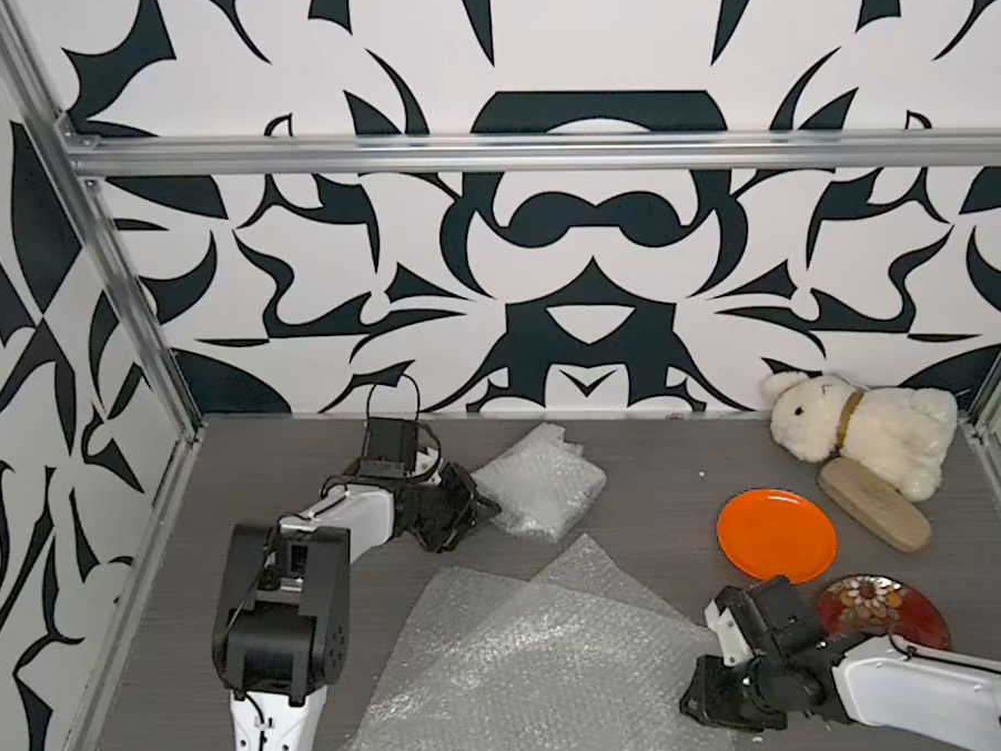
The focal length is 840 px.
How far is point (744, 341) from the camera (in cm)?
117.4
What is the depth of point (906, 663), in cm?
62.3
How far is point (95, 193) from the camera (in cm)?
98.1
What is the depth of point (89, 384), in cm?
103.4
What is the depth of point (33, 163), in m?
0.925
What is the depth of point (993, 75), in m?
0.901
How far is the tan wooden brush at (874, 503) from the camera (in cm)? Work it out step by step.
Edge pixels: (818, 466), (930, 540)
Real size ≈ 16.9 cm
Apparent size = √((930 − 818)² + (540 − 466)²) = 134 px
Depth = focal length × real size ÷ apparent size = 840 × 16.9 ÷ 134 = 105.9 cm
